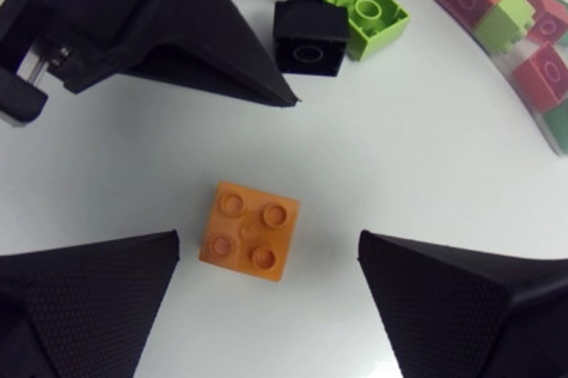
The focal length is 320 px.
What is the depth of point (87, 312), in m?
0.052
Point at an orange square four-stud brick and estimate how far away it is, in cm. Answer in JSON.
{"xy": [248, 231], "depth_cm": 11.4}
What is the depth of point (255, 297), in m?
0.125
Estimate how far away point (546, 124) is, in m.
0.138
